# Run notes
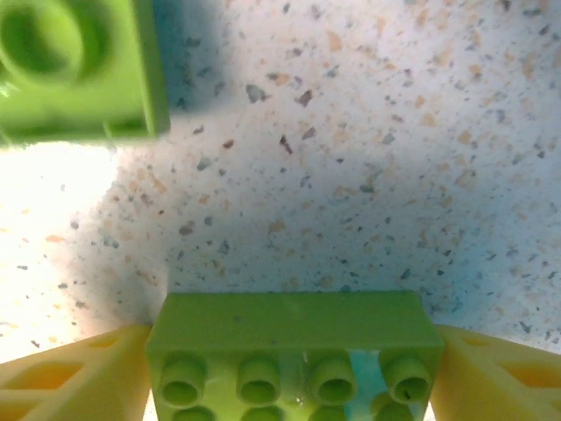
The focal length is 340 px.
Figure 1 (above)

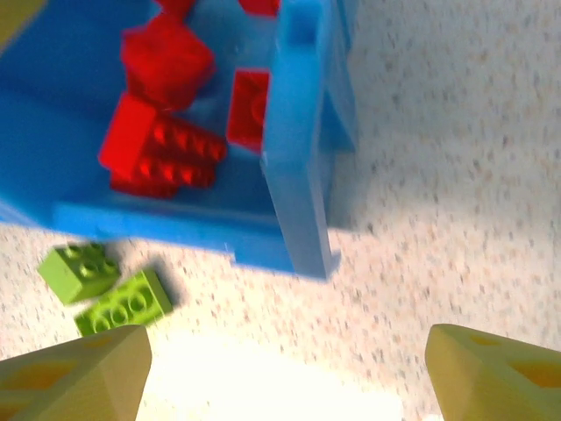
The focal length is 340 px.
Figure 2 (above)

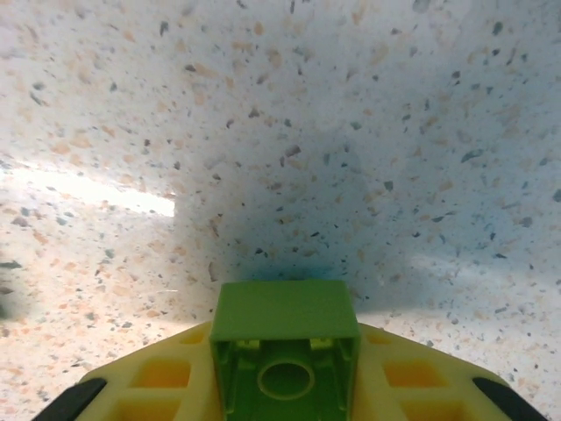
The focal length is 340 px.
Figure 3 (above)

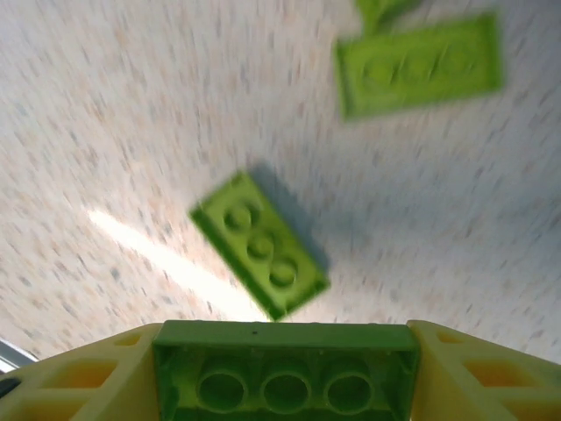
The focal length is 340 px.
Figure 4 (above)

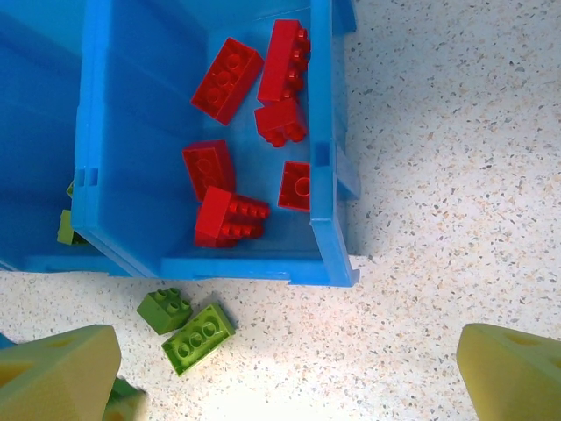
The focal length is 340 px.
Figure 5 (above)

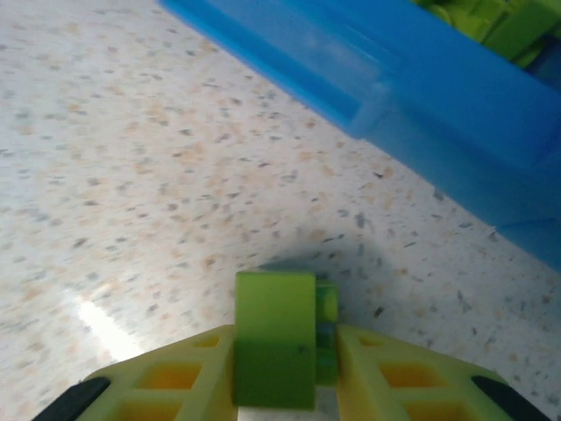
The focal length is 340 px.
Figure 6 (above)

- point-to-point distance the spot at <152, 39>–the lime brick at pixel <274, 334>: 11.3 cm.
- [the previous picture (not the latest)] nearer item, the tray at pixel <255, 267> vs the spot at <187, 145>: The tray at pixel <255, 267>.
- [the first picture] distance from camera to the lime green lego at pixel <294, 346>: 7.2 cm.
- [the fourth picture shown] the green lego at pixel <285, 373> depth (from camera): 7.5 cm.
